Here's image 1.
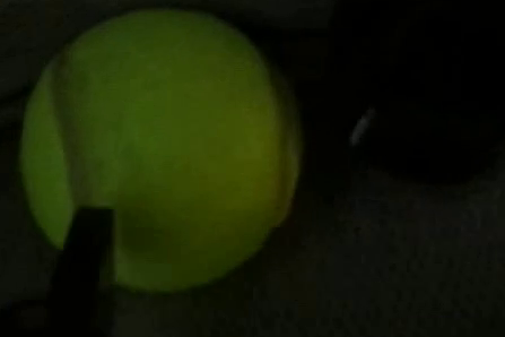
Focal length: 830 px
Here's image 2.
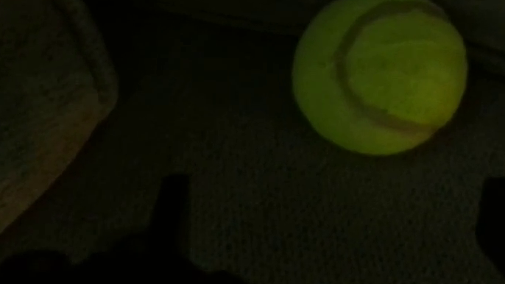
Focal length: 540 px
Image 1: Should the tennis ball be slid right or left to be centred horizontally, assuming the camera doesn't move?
right
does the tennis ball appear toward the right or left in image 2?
right
